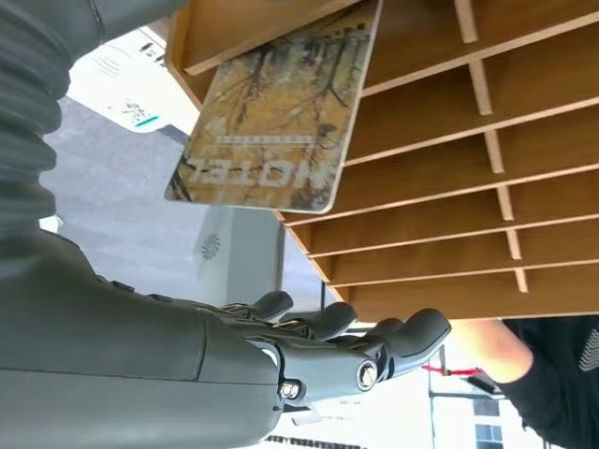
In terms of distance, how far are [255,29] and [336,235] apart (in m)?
0.10

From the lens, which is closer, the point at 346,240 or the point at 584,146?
the point at 584,146

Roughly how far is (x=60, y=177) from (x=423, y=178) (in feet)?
8.65

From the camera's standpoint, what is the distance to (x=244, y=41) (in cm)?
13.6

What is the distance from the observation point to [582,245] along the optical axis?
0.16m

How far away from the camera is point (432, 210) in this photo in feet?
0.60

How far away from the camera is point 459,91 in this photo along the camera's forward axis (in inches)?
5.40

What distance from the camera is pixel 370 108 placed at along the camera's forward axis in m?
0.16

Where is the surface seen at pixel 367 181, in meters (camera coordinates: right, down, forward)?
(0.030, -0.019, 0.178)

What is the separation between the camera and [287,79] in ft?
0.41

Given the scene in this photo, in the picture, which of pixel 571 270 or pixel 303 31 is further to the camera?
pixel 571 270

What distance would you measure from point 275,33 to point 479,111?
72mm

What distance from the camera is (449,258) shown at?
0.19 metres

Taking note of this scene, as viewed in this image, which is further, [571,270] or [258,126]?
[571,270]

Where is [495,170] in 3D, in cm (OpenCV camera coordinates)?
(7.2, -2.0, 14.3)

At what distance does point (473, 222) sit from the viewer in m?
0.17

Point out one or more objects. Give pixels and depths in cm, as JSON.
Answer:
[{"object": "hotel key card", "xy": [279, 122], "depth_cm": 12.0}]
